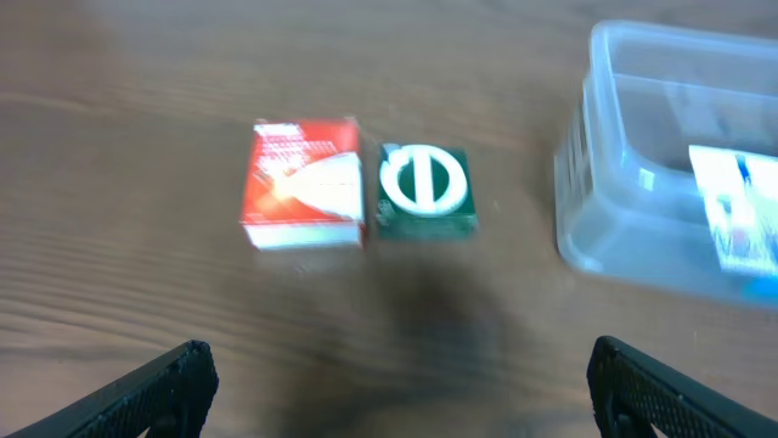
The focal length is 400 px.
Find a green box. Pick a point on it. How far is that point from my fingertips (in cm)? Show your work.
Where the fingertips would meet: pixel (387, 359), depth ~ 9.5 cm
Green box: pixel (426, 190), depth ~ 25.4 cm
Forward = object depth - fingertip depth = 25.4 - 9.5 = 15.9 cm
Right of the fingertips ~ 2.3 cm
Down from the fingertips ~ -5.3 cm
Total distance = sqrt(forward**2 + right**2 + down**2) = sqrt(15.9**2 + 2.3**2 + (-5.3)**2) = 16.9 cm
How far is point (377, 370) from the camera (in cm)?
21.4
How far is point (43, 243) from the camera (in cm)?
25.0
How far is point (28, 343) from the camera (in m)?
0.215
